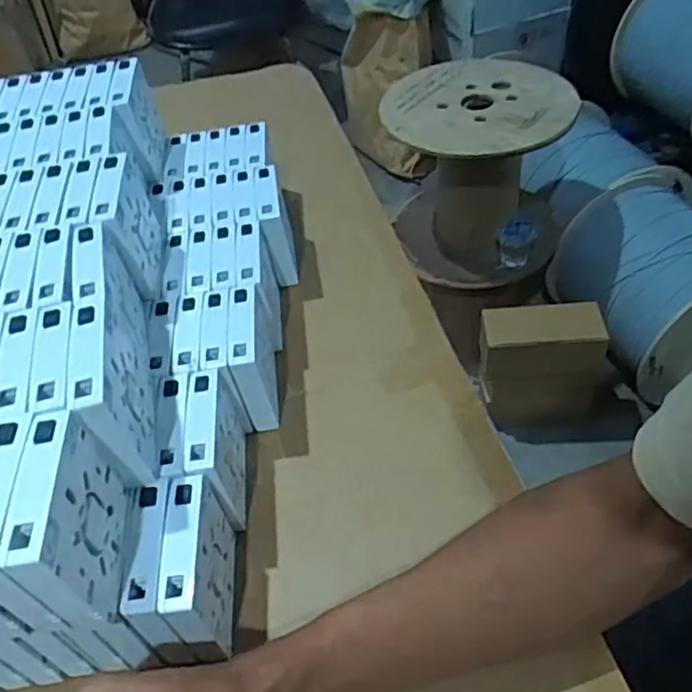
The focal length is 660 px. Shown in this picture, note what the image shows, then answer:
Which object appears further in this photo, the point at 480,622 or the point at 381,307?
the point at 381,307

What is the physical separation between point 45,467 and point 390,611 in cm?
19.5

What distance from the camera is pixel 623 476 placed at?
15.01 inches

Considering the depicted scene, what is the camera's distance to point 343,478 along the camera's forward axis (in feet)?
1.677

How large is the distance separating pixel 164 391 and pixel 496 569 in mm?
254

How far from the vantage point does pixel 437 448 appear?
0.515 meters

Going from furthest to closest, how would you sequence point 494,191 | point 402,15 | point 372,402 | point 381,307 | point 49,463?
1. point 402,15
2. point 494,191
3. point 381,307
4. point 372,402
5. point 49,463

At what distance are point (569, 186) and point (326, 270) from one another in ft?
3.128

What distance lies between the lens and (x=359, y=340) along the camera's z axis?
0.599 m

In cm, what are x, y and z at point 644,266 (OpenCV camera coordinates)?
(56.1, -15.0, 123.7)

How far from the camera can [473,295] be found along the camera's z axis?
1.327 m

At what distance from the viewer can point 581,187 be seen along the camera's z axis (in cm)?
138.9

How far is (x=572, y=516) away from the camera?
14.68 inches

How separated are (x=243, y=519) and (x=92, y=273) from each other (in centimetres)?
20.4

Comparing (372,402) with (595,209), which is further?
(595,209)

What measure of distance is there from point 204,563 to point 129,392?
0.115 metres

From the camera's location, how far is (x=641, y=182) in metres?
1.368

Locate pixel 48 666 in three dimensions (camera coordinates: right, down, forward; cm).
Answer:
(-18.3, 19.7, 40.6)

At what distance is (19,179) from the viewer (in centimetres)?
52.2

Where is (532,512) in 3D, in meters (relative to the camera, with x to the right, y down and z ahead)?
(0.109, 0.098, 0.387)

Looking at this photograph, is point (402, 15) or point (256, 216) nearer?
point (256, 216)

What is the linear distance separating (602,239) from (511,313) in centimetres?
33.0

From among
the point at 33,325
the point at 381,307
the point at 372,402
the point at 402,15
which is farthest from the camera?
the point at 402,15
